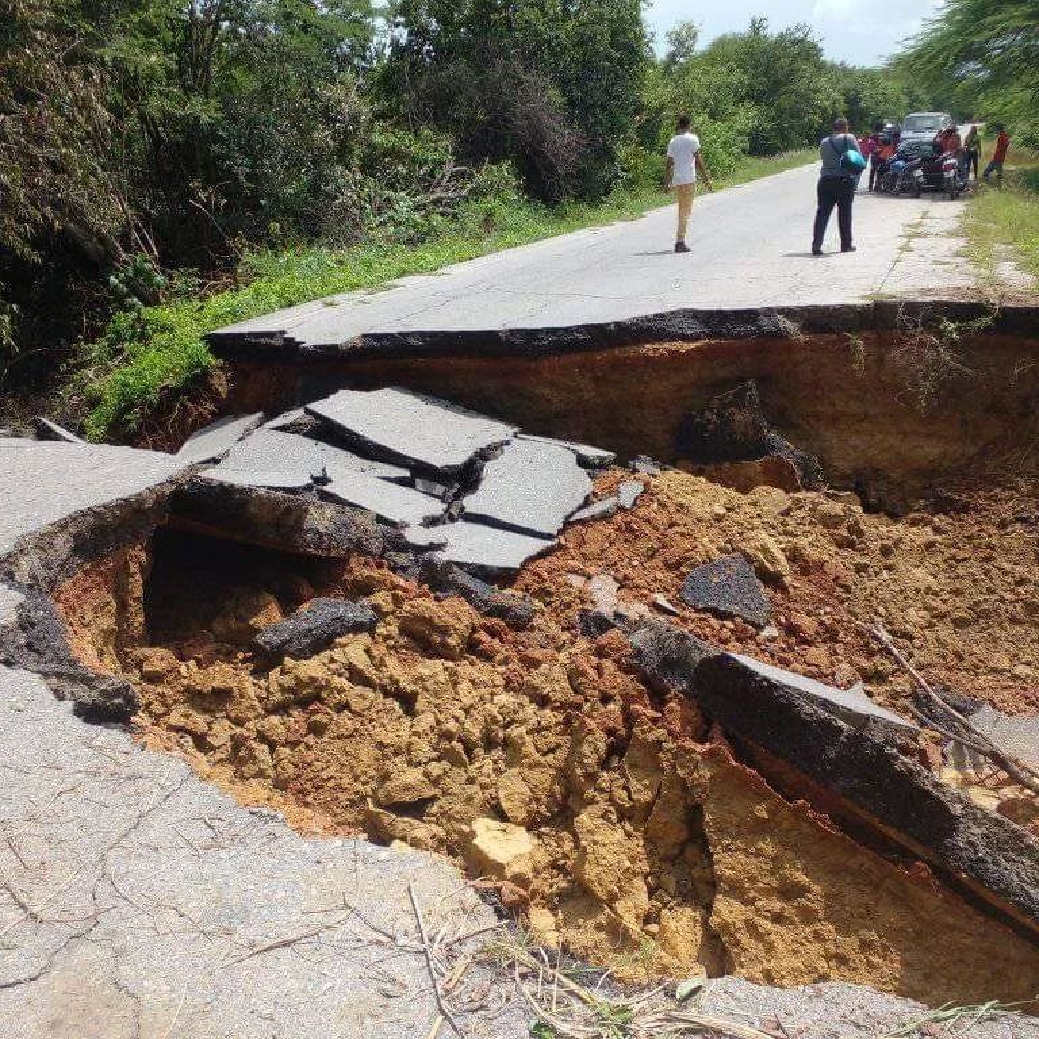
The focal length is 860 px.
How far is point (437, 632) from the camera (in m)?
3.95
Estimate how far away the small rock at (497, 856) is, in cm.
269.3
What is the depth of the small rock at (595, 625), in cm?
398.4
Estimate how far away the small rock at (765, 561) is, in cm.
485.5
